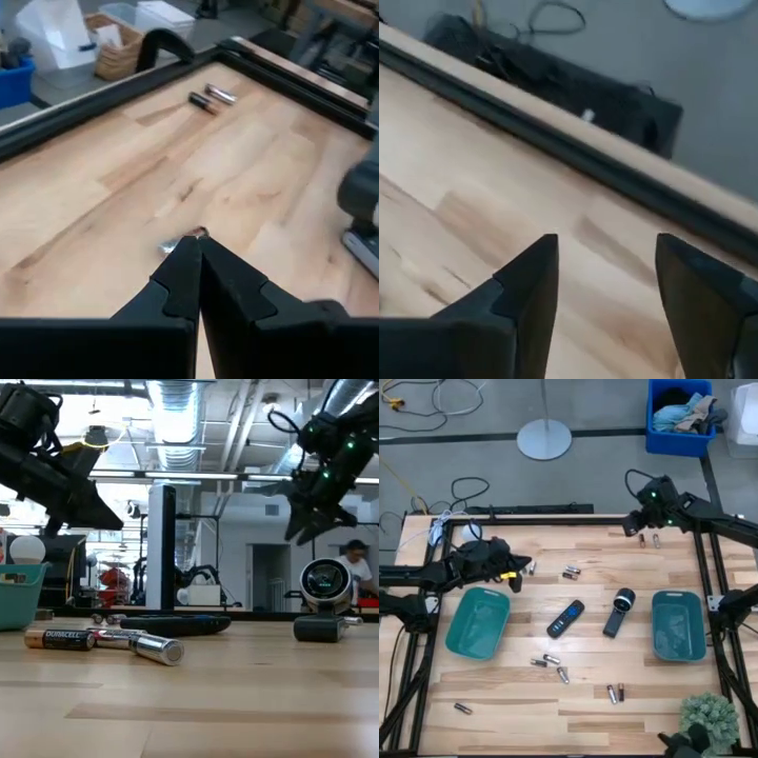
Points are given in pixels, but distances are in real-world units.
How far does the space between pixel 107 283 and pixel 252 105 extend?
0.40 metres

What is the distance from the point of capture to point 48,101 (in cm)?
178.5

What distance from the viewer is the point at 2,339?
0.03 metres

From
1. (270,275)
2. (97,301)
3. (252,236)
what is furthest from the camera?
(252,236)

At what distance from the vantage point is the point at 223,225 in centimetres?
33.8

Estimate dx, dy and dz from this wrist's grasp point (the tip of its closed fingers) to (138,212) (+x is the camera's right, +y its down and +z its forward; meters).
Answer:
(-0.049, 0.001, 0.206)

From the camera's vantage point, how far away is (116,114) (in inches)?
16.54

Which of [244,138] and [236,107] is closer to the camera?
[244,138]

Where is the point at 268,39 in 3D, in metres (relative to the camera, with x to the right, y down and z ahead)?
(0.468, -0.892, 2.071)

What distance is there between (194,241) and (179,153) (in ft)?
1.01

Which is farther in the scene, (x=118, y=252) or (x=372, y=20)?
(x=372, y=20)

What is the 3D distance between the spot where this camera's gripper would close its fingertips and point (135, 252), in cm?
18.0

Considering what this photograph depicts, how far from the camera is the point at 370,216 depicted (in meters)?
0.33

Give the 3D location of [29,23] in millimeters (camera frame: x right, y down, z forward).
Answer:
(-873, -901, 1784)

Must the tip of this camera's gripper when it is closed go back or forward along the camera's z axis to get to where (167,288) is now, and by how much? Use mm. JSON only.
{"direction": "back", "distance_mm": 40}

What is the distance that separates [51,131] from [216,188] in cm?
18.5

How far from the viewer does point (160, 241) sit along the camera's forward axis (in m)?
0.30

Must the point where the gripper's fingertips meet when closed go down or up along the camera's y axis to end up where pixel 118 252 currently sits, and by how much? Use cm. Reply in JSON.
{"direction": "down", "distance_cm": 3.2}

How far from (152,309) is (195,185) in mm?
307

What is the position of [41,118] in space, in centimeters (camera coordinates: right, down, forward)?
(-15.6, -7.5, 34.7)

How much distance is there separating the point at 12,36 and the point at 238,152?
6.264 ft

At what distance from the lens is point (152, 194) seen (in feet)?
1.11

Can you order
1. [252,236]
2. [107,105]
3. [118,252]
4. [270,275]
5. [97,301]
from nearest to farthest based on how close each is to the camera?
[97,301]
[118,252]
[270,275]
[252,236]
[107,105]

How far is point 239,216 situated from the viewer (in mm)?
354

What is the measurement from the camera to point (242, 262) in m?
0.09

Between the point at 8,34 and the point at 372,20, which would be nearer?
the point at 372,20

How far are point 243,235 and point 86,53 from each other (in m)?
1.93
